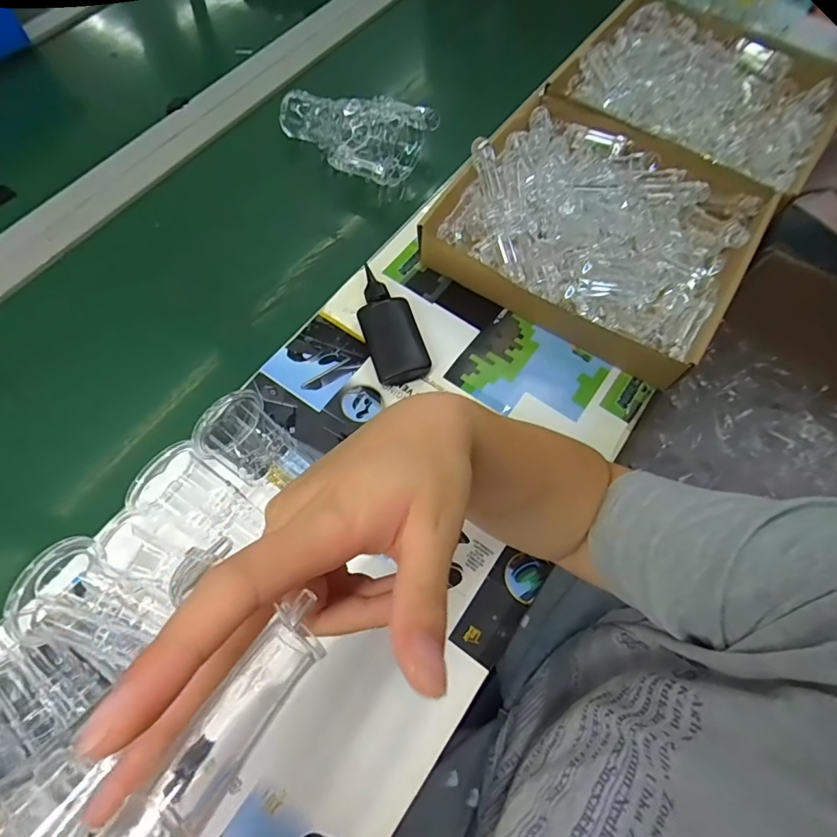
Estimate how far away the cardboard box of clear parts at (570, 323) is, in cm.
52.9
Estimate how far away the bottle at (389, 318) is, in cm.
50.0
